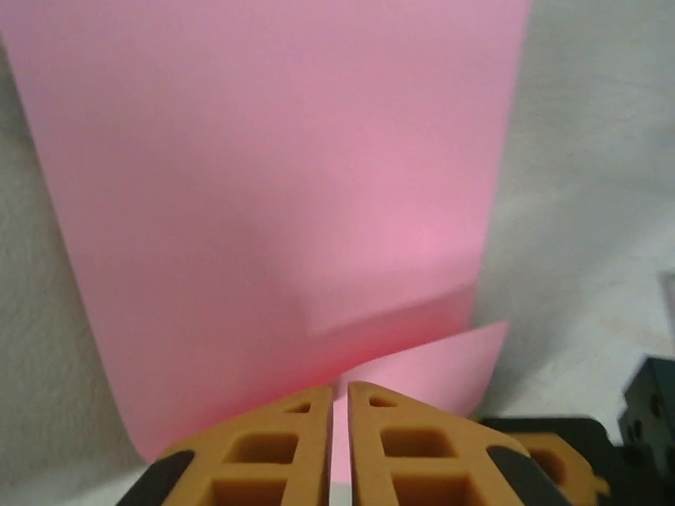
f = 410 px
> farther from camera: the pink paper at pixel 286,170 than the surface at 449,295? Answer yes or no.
no
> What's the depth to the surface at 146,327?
7.4 centimetres
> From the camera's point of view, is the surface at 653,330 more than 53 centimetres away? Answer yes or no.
no
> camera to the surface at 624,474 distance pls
11.3 centimetres
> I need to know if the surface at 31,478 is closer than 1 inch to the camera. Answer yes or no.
no
